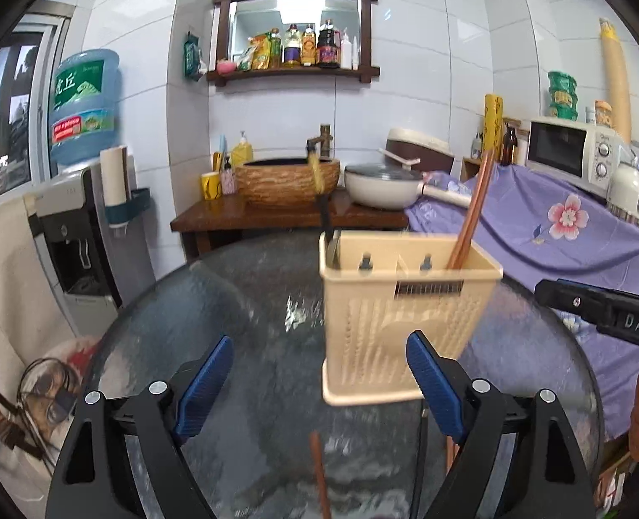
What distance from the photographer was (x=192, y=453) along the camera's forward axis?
17.0 centimetres

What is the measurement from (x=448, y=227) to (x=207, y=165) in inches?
41.05

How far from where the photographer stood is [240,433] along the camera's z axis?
0.198 m

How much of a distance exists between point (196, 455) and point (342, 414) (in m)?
0.152

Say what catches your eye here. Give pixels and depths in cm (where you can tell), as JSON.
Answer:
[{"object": "round dark glass table", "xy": [246, 301]}, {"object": "black-handled ladle", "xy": [323, 209], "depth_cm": 20.9}, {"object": "beige perforated plastic utensil caddy", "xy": [405, 310], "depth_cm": 17.3}]

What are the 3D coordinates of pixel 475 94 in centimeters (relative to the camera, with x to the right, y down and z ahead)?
(82.8, -88.9, 98.1)

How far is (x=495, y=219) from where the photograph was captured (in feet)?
2.338

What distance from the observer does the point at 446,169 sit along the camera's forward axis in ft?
3.143

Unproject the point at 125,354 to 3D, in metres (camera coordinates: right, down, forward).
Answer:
(-0.269, 0.130, 0.263)

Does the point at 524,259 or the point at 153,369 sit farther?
the point at 524,259

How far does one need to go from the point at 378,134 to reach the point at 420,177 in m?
0.430

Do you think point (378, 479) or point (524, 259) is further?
point (524, 259)

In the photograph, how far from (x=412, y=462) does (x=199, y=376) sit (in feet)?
0.696

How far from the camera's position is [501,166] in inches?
34.19

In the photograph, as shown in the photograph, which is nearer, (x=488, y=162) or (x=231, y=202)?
(x=488, y=162)

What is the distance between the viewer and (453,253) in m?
0.217

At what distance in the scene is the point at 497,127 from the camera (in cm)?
89.1

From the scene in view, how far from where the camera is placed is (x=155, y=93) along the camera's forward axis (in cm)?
60.7
